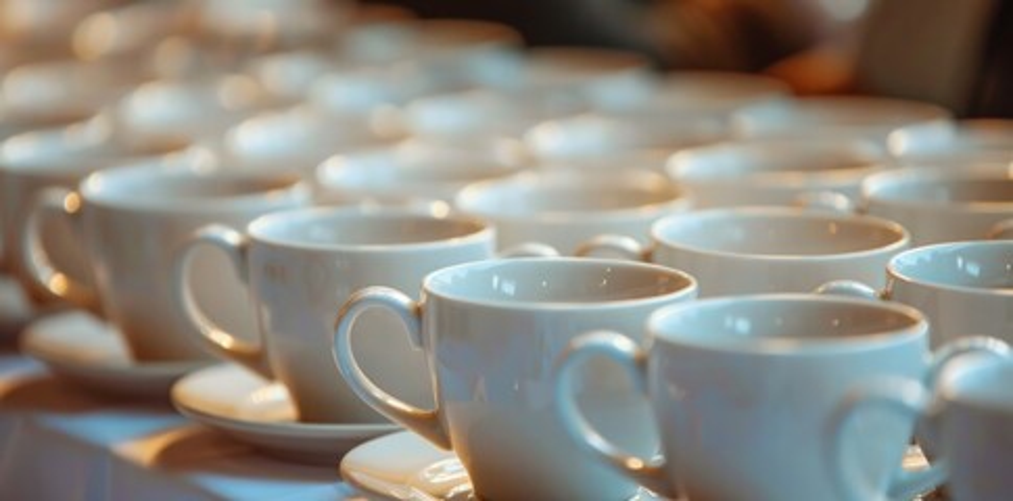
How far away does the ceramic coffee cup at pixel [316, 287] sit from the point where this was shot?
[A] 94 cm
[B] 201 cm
A
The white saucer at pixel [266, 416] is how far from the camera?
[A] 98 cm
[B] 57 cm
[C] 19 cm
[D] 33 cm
A
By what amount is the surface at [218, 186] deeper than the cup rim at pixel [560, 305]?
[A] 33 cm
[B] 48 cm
A
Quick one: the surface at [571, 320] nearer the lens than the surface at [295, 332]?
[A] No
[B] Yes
B
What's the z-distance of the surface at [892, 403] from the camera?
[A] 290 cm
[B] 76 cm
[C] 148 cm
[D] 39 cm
B
